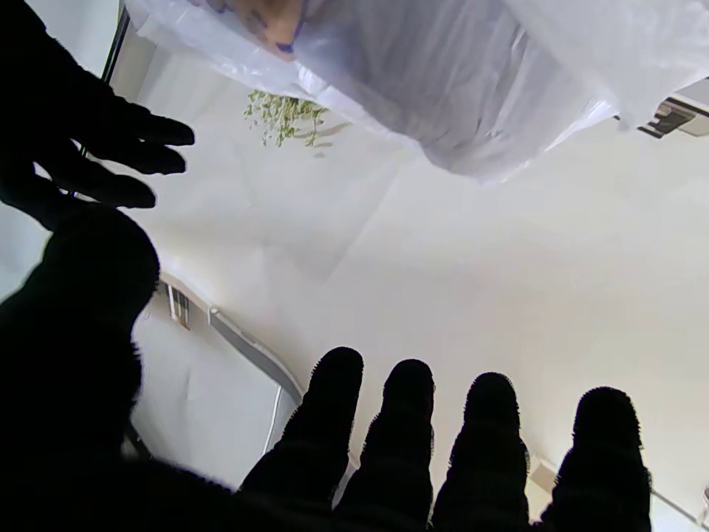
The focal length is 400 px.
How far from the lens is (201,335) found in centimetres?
71.2

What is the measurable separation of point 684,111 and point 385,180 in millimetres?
341

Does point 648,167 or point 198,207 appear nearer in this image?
point 648,167

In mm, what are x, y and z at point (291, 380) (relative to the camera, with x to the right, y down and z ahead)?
(-93, 169, 588)

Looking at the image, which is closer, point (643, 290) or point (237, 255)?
point (643, 290)

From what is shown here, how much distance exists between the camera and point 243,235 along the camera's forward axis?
2.066ft

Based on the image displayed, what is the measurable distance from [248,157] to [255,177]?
0.127 feet

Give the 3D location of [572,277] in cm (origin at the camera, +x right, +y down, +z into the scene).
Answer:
(25.4, 1.4, 48.2)

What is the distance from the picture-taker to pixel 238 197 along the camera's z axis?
2.089 ft

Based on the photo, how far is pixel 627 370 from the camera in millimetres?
455

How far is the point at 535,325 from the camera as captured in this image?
490 mm

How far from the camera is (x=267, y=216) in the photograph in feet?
2.021

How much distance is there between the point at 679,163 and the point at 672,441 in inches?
11.84

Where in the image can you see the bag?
(450, 80)

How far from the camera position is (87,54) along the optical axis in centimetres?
78.7

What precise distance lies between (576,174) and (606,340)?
0.195 metres

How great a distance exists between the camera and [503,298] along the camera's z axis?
0.503 meters
